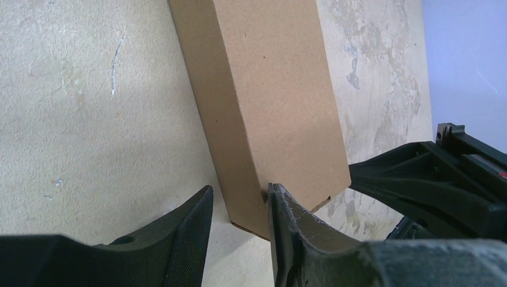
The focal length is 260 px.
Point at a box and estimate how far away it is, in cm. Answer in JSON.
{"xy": [252, 41], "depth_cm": 15.3}
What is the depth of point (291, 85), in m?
0.173
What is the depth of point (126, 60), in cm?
14.9
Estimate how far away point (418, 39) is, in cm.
52.8
